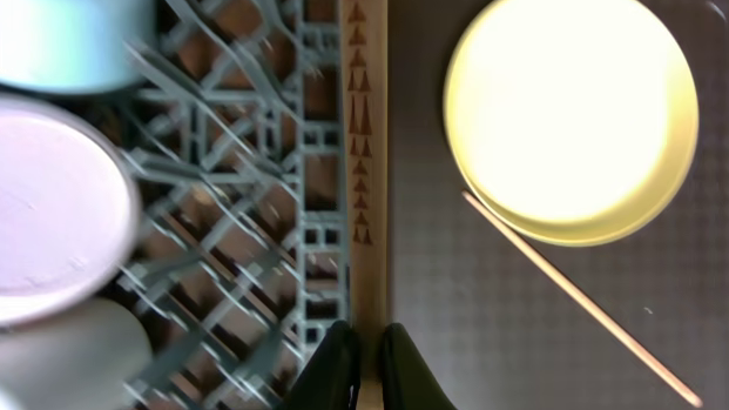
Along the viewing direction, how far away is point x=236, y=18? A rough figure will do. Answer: 27 cm
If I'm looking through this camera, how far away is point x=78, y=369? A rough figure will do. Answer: 19 cm
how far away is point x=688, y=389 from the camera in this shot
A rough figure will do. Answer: 29 cm
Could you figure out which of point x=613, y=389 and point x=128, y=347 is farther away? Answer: Point x=613, y=389
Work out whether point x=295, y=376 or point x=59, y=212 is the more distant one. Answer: Point x=295, y=376
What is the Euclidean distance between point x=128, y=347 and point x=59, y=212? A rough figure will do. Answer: 9 cm
